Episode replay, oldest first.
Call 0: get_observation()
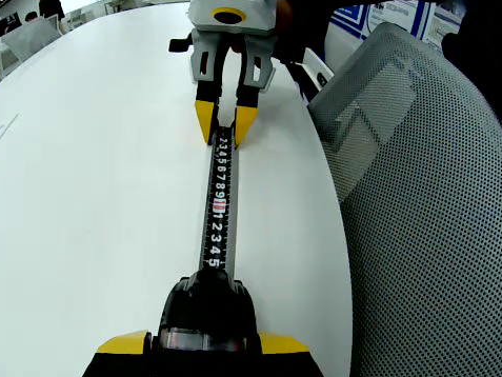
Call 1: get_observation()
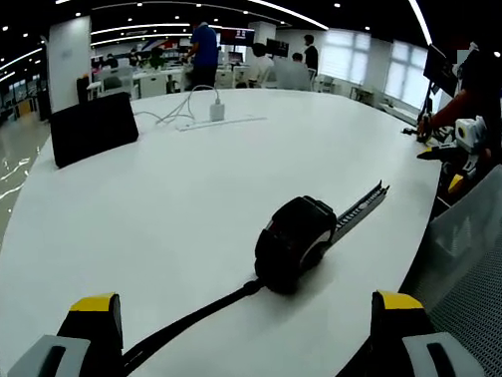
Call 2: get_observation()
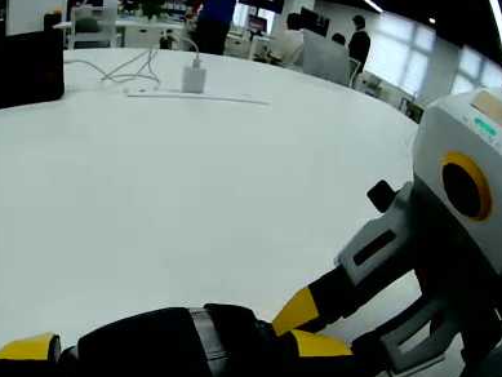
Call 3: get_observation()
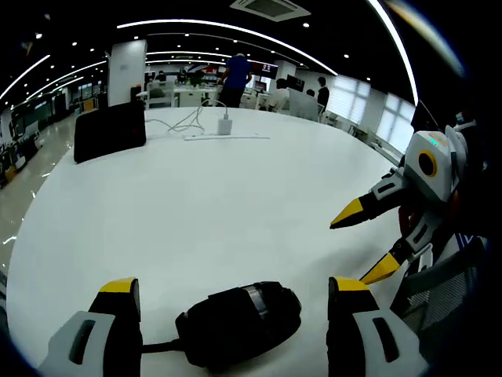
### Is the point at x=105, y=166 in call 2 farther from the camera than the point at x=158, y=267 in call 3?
Yes

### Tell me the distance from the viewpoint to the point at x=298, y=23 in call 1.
479.0 cm

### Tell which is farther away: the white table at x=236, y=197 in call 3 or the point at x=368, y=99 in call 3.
The point at x=368, y=99 in call 3

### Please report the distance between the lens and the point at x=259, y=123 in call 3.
76.0 cm

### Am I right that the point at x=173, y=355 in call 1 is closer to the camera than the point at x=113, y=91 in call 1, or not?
Yes

